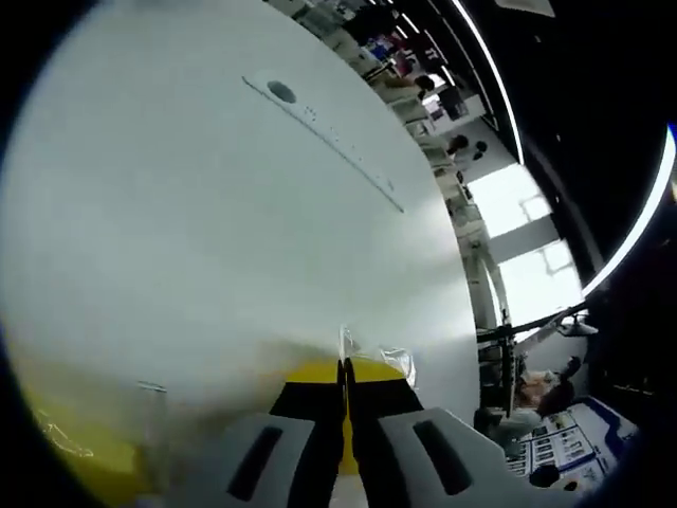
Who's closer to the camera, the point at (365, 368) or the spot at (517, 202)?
point at (365, 368)

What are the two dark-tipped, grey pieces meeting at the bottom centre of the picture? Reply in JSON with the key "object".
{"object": "gripper fingers"}

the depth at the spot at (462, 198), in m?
4.00

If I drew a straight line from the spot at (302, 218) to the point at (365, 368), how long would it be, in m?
0.12

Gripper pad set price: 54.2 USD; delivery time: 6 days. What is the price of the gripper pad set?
The gripper pad set costs 54.2 USD.

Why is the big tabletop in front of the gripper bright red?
The tabletop isn't red; it is white.

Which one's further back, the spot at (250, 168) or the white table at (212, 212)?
spot at (250, 168)

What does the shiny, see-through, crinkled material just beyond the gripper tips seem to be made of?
It seems to be made of clear plastic.

